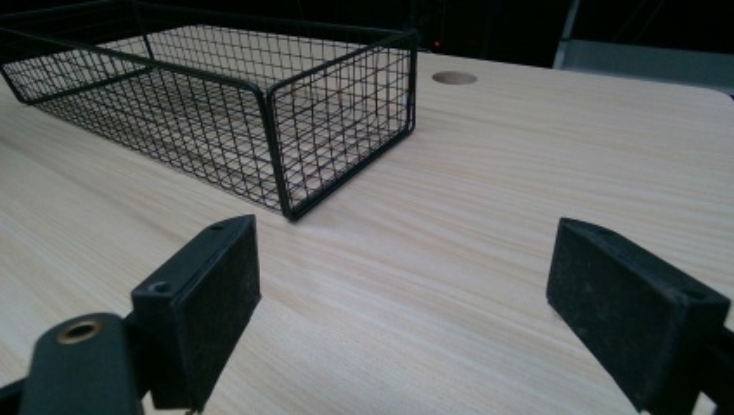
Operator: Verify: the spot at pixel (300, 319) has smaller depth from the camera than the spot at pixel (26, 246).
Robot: Yes.
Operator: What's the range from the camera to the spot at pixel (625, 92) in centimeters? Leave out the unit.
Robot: 36.8
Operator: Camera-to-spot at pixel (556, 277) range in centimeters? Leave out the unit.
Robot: 8.5
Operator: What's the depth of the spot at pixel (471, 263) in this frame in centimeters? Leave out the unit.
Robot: 18.6
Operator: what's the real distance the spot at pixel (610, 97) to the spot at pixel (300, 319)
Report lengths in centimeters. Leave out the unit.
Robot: 36.2
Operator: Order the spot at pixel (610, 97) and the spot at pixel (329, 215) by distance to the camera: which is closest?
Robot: spot at pixel (329, 215)
